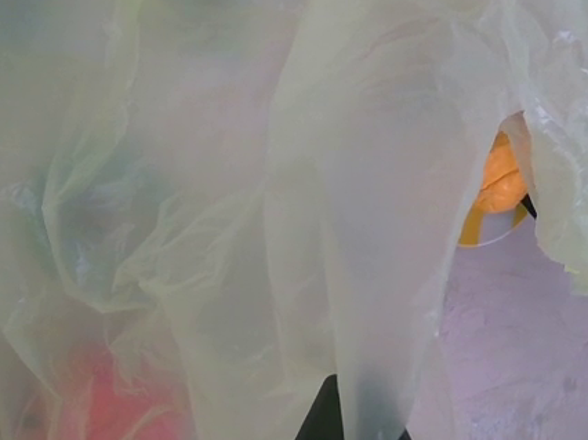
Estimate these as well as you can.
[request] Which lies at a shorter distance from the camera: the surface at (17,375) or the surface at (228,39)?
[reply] The surface at (17,375).
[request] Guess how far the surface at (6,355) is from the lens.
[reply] 23.9 centimeters.
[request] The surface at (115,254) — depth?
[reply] 26.7 centimeters.
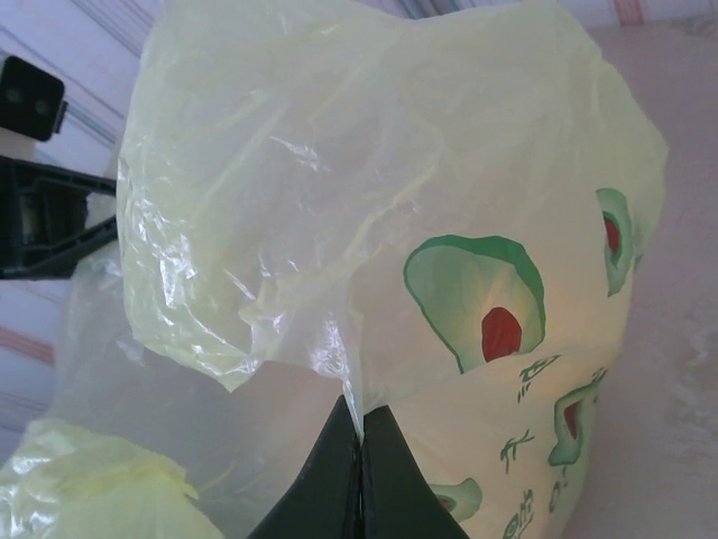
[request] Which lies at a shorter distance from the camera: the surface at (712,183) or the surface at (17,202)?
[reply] The surface at (17,202).
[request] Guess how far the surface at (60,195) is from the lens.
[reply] 26.1 centimeters.
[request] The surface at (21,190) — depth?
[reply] 24.5 centimeters.
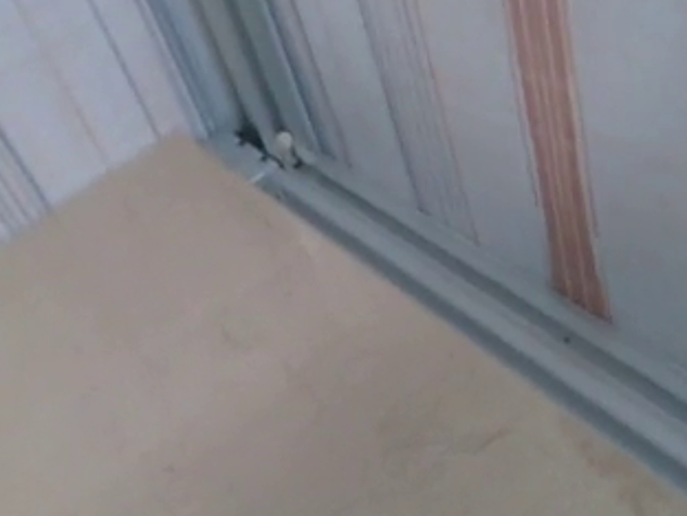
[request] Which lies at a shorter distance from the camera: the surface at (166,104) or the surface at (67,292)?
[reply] The surface at (67,292).
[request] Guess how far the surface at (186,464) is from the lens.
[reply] 35.7 centimeters.
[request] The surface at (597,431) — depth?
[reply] 32.0 centimeters.
